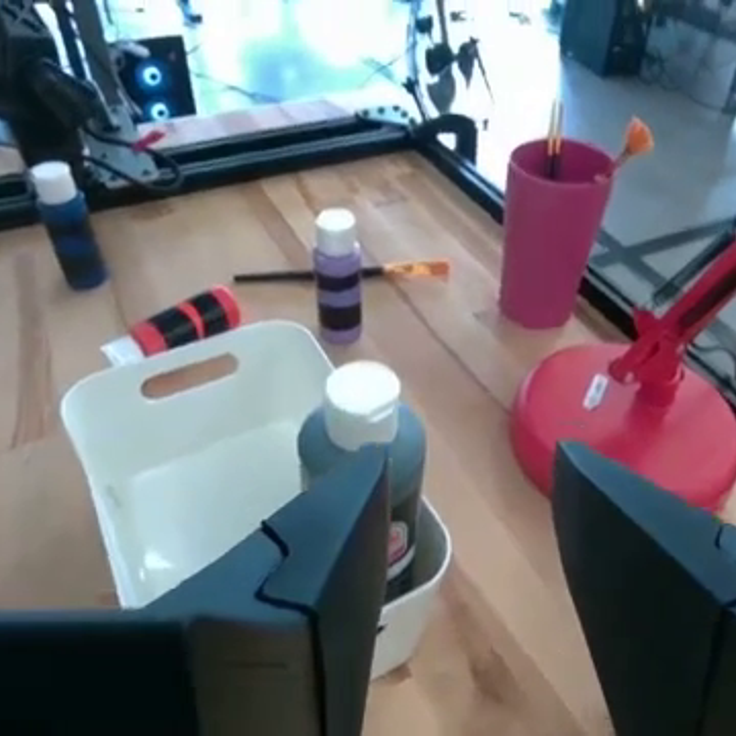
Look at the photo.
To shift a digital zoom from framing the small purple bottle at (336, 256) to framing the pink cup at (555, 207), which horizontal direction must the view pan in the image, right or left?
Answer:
right
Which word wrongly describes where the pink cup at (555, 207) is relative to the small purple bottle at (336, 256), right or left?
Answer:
left
